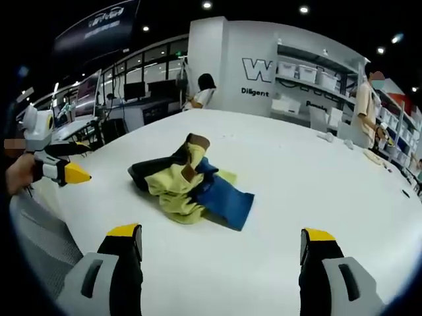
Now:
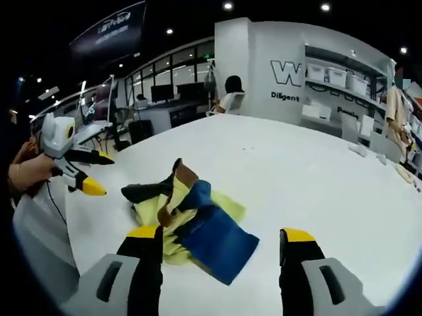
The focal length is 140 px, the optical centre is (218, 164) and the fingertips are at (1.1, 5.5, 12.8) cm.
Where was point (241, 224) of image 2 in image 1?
[236, 186]
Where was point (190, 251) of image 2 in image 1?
[204, 207]
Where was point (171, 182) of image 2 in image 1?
[182, 153]
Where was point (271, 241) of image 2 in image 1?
[263, 200]
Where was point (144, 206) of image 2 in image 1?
[160, 175]
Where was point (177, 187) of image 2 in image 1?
[198, 149]
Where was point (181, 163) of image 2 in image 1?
[194, 135]
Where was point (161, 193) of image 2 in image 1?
[173, 163]
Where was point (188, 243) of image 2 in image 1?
[203, 200]
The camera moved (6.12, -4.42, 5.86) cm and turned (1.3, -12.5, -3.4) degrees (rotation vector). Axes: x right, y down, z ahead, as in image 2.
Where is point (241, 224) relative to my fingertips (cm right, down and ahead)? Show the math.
In image 1: (236, 186)
Lens distortion: too large to triangulate
Estimated depth ≈ 22.8 cm
Right of the camera ≈ 4.0 cm
Down from the camera ≈ 10.5 cm
From the fingertips = (right, down, depth) − fingertips = (4.0, 10.5, 22.8) − (1.1, 5.5, 12.8) = (2.9, 5.0, 10.0) cm
Between the fingers? no
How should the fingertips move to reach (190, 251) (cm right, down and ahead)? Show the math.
In image 1: (204, 207)
Lens distortion: too large to triangulate
Estimated depth ≈ 16.2 cm
Right of the camera ≈ -3.9 cm
Down from the camera ≈ 12.0 cm
From the fingertips = (right, down, depth) − fingertips = (-3.9, 12.0, 16.2) − (1.1, 5.5, 12.8) = (-5.0, 6.5, 3.4) cm
Between the fingers? no
